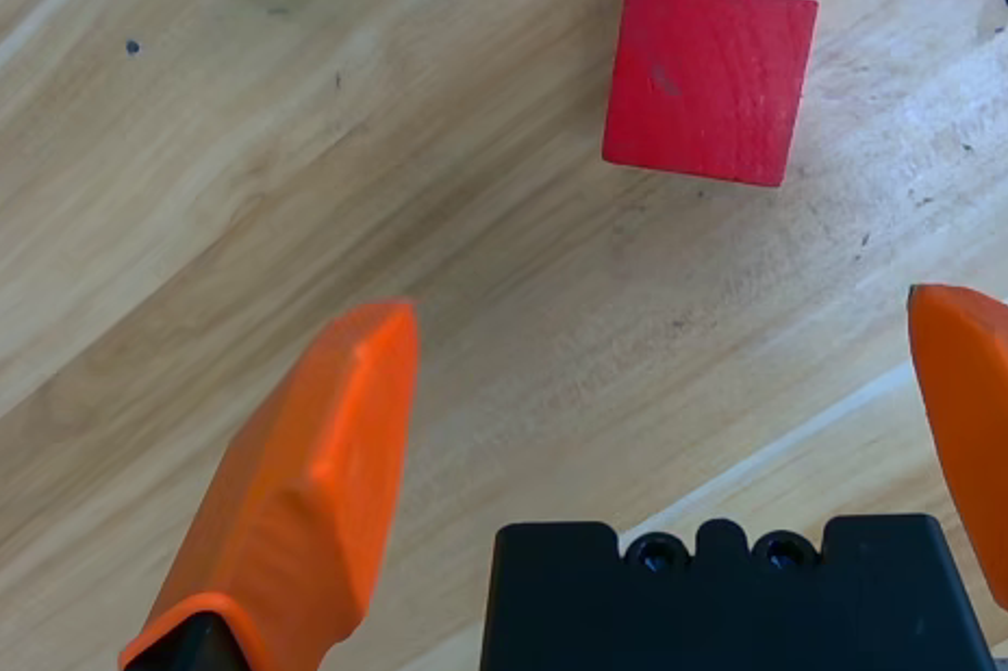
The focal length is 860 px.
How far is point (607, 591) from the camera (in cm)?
6.8
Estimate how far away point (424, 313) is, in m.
0.243
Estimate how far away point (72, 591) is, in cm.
28.0
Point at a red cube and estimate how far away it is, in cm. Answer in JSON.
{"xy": [711, 57], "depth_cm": 17.9}
